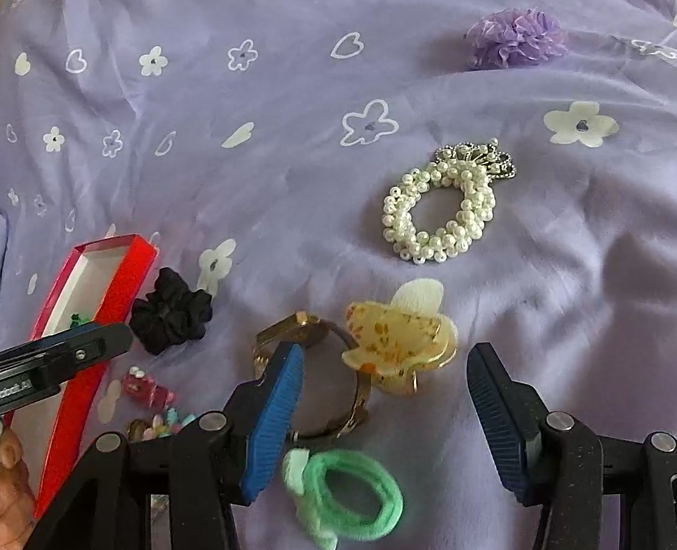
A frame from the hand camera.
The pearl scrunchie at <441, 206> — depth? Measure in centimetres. 18.1
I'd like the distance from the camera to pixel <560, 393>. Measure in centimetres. 11.1
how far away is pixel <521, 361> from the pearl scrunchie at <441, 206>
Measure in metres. 0.089
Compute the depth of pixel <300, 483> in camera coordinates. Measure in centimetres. 12.7
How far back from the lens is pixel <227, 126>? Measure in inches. 13.9
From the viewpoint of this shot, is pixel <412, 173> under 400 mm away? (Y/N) Y
